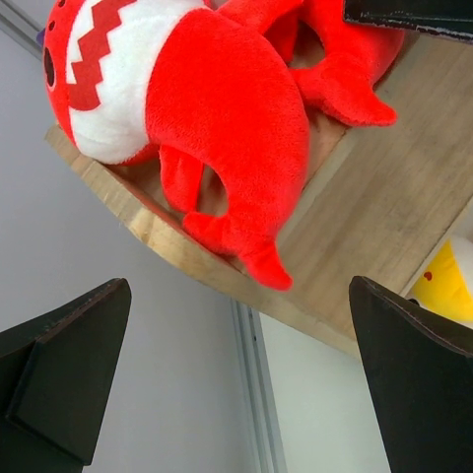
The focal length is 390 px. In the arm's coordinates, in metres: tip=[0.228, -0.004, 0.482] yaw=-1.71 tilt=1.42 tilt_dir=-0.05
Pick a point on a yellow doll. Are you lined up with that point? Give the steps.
Yellow doll: pixel (468, 276)
Spot straight below the gripper: (398, 382)
Gap right in the image ~ 0.078 m
Gap up in the image ~ 0.131 m
Image right, in the arm's axes = (cos(yaw), sin(yaw)) = (cos(-1.71), sin(-1.71)) = (-0.139, -0.990)
Image up, in the arm's axes = (-sin(yaw), cos(yaw)) = (0.990, -0.139)
Move = gap right * image right + gap up * image up = 0.078 * (-0.139, -0.990) + 0.131 * (0.990, -0.139) = (0.119, -0.095) m
Goal = tip + move = (0.228, -0.004) + (0.119, -0.095) = (0.347, -0.099) m
Length of the move = sqrt(0.119**2 + (-0.095)**2) = 0.152 m
Lined up (within 0.02 m)? 0.152 >= 0.02, so no
